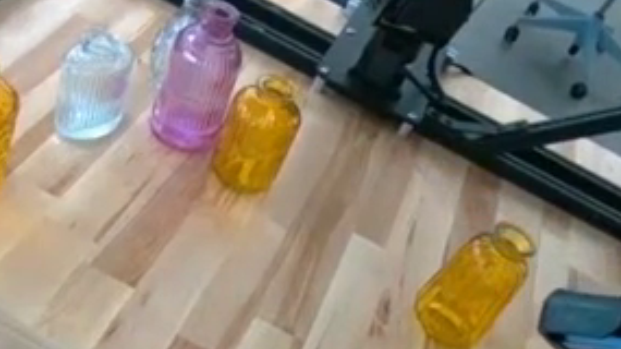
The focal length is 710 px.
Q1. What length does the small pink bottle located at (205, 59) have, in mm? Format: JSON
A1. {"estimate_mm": 128}

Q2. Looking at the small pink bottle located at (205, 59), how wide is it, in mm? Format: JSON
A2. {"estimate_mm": 57}

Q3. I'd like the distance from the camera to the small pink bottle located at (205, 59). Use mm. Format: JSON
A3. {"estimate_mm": 586}

